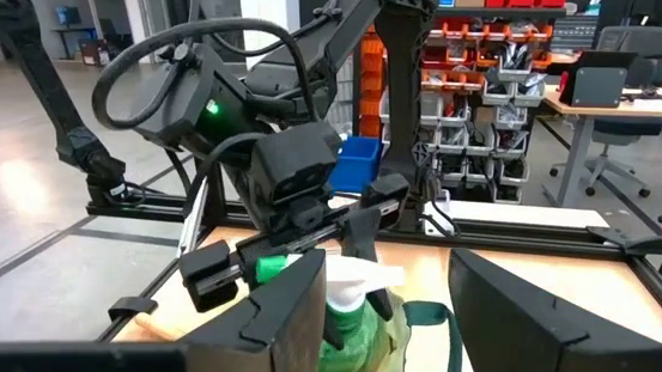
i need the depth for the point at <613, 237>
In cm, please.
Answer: The point at <613, 237> appears at a camera distance of 63.1 cm.
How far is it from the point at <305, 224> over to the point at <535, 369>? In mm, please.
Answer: Measured point to point, the point at <305, 224> and the point at <535, 369> are 224 mm apart.
